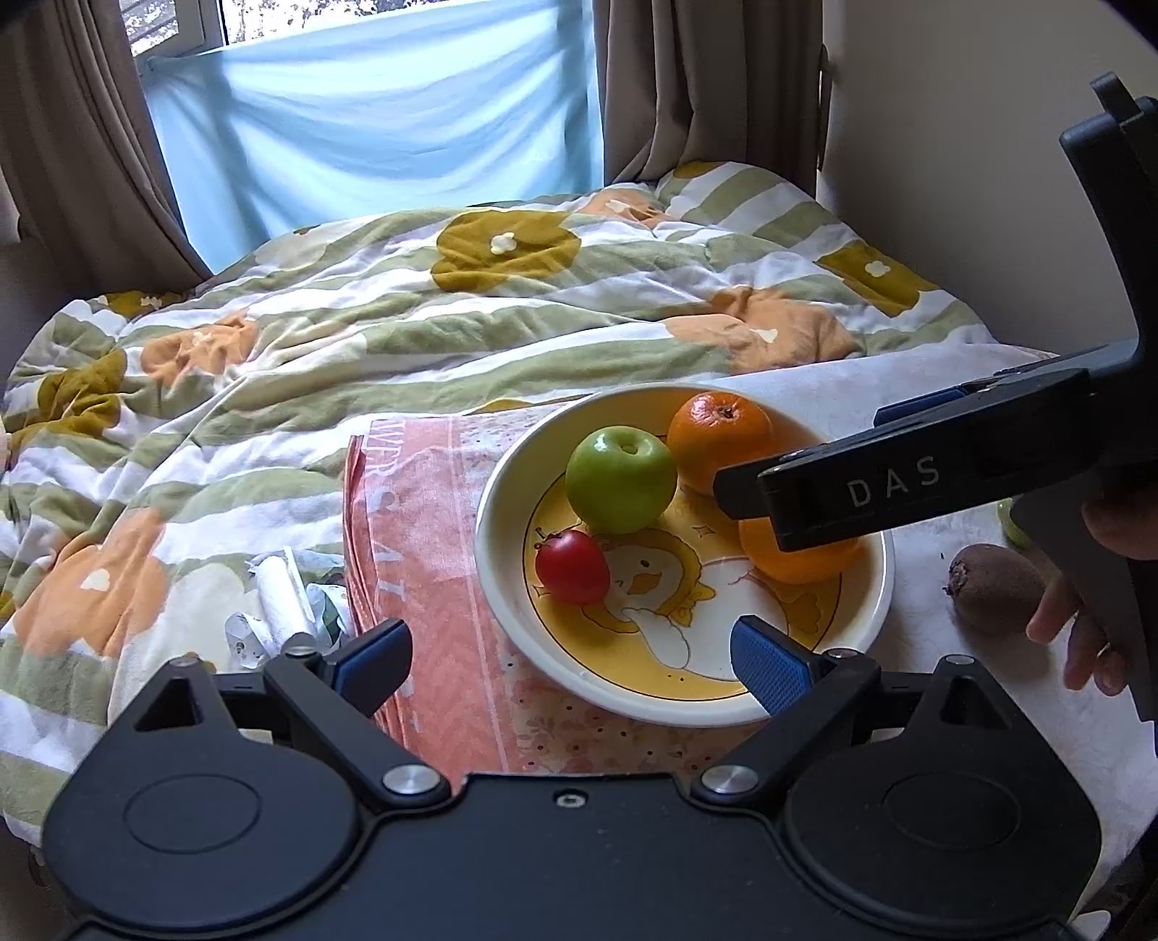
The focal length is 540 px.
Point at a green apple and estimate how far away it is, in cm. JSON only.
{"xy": [621, 472], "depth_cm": 24.1}
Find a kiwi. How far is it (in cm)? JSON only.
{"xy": [995, 589], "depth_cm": 20.5}
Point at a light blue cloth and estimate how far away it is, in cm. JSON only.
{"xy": [468, 103], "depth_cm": 109.6}
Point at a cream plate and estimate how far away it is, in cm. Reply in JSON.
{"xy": [645, 655], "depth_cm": 22.9}
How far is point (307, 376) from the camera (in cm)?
69.0
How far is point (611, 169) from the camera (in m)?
1.19
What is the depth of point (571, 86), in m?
1.12
